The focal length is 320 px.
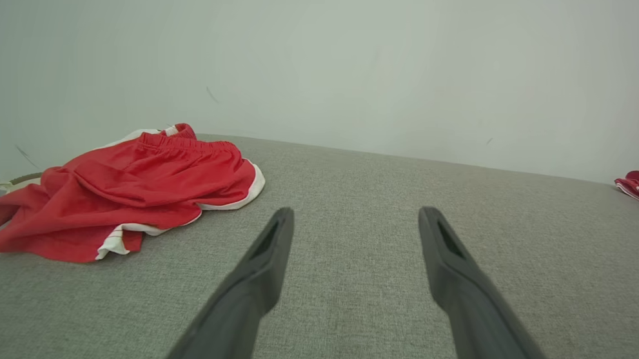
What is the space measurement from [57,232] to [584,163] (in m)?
0.841

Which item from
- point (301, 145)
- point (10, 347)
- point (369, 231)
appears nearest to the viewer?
point (10, 347)

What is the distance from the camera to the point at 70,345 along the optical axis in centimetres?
19.6

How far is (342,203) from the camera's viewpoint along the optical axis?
324mm

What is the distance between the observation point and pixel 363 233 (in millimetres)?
283

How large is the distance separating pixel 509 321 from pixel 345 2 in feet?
1.899

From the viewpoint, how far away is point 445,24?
52.9 centimetres

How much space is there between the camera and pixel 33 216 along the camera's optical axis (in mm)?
247

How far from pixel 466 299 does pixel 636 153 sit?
818 mm

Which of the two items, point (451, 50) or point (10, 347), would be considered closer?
point (10, 347)

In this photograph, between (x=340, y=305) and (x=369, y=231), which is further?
(x=369, y=231)

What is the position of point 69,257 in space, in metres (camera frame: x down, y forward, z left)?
(0.060, 0.250, 0.190)

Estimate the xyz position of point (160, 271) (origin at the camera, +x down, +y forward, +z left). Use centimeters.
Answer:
(6.8, 24.2, 11.7)

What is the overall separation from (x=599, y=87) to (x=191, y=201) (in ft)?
2.353

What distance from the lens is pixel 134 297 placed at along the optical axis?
0.224m

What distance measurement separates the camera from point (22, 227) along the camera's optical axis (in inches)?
9.66

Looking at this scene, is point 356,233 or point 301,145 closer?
point 356,233

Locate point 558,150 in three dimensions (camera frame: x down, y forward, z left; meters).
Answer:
(-0.061, 0.603, -0.491)

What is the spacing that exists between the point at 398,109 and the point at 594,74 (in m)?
0.371

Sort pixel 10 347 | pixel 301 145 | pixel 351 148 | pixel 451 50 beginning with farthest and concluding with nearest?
pixel 351 148 → pixel 451 50 → pixel 301 145 → pixel 10 347

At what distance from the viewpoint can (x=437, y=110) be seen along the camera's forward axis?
593mm

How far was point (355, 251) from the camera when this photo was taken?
0.865ft

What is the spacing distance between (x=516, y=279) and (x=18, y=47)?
0.889 metres
